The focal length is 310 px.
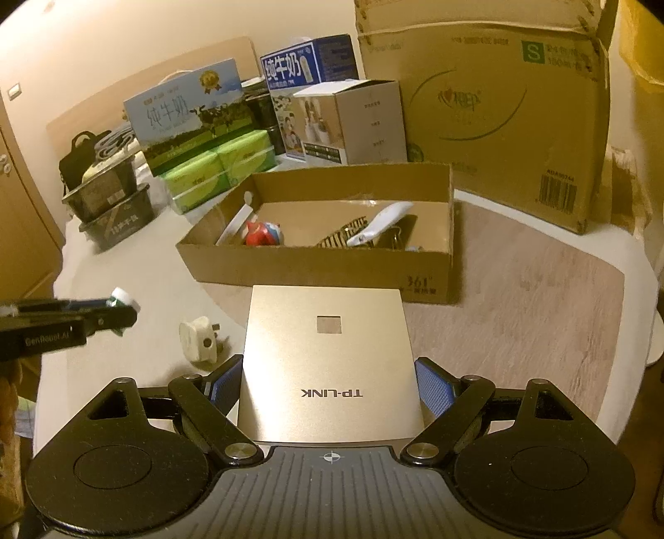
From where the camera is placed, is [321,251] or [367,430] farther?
[321,251]

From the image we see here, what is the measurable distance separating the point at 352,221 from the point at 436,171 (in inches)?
5.72

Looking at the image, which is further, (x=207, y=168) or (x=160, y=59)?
(x=160, y=59)

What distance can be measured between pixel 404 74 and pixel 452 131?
0.123 metres

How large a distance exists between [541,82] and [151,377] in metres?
0.577

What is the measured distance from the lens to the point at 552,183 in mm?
322

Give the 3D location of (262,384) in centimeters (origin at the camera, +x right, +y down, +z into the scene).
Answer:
(-2.8, 3.8, 11.6)

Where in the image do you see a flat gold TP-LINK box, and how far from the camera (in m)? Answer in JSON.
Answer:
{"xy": [328, 365], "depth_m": 0.123}

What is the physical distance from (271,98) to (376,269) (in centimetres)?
61.5

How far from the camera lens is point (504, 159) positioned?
1.191 feet

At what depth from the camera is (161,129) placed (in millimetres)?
541

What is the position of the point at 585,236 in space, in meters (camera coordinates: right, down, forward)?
(0.353, -0.071, 0.322)

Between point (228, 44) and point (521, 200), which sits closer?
point (521, 200)

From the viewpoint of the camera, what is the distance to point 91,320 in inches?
6.39

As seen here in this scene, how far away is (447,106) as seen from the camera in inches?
15.10

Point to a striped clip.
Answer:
(345,236)

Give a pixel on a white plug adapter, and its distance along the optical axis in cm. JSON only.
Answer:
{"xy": [199, 338], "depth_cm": 27.6}

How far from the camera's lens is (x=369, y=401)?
0.114 meters

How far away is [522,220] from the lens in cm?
37.5

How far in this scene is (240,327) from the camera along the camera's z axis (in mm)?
331
